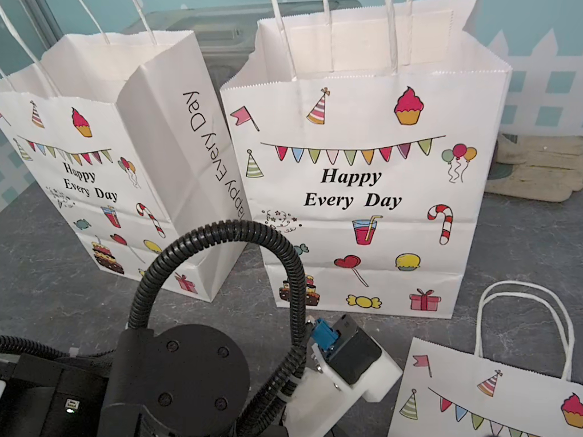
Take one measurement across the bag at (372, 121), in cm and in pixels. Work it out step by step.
Real span ≈ 21.4 cm
Opposite edges: (223, 86), (493, 151)
Span in the image = √((493 - 223)² + (151 - 86)²) = 278 px
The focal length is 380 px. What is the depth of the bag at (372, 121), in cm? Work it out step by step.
Distance = focal length × real span / span in the image = 380 × 21.4 / 278 = 29.3 cm
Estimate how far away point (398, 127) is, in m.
0.296
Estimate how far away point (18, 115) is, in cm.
40.6
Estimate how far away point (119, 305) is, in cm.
54.7
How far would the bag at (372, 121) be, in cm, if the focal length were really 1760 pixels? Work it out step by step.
Distance = focal length × real span / span in the image = 1760 × 21.4 / 278 = 135.5 cm
